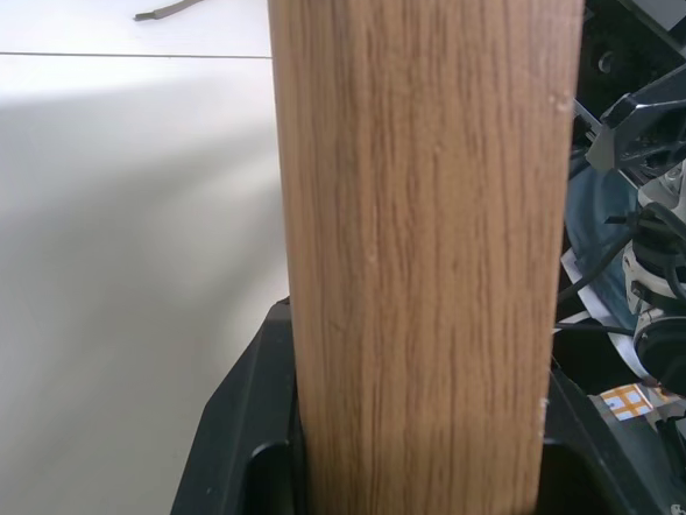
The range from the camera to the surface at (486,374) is 2.2 in.
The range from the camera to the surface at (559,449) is 2.4 in.
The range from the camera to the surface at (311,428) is 2.4 in.
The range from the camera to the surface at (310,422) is 2.4 in.
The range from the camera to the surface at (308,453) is 2.4 in.
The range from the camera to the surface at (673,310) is 11.7 in.
